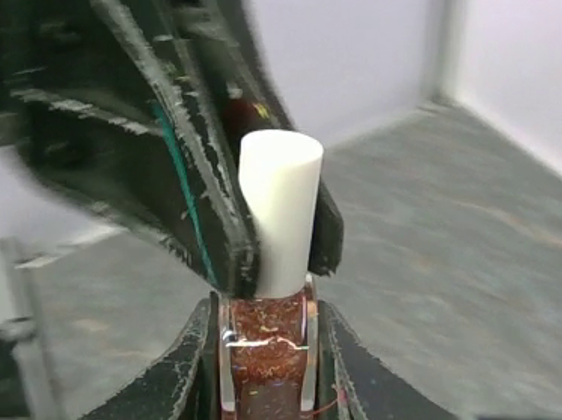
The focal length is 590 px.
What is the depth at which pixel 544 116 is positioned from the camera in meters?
0.851

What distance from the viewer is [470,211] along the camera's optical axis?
0.781m

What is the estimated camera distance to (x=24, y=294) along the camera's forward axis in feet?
2.389

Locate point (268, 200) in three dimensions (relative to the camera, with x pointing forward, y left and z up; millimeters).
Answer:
(107, 2, 2)

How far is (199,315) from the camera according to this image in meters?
0.136

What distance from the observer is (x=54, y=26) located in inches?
5.19

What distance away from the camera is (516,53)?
2.824ft

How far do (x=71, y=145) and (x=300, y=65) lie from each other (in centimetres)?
75.1

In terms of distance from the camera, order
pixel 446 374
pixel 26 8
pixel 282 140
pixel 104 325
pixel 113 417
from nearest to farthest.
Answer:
1. pixel 113 417
2. pixel 282 140
3. pixel 26 8
4. pixel 446 374
5. pixel 104 325

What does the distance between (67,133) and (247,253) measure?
2.40 inches

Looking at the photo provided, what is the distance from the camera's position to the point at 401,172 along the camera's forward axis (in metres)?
0.852

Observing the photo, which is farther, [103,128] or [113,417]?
[103,128]

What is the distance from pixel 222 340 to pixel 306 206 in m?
0.032

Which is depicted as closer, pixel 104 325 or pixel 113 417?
pixel 113 417

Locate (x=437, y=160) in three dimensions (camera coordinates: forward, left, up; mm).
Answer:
(867, -229, 72)

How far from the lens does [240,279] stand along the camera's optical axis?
0.114 metres

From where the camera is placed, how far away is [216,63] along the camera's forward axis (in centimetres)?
12.7

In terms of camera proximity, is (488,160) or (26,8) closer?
(26,8)

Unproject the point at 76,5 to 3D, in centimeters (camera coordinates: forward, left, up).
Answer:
(12.6, 4.3, 4.3)

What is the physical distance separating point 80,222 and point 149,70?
775 millimetres

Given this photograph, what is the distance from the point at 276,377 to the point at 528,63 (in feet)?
2.782

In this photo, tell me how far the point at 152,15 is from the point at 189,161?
31 mm

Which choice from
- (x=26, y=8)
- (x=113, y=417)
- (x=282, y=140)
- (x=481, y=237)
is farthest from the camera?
(x=481, y=237)
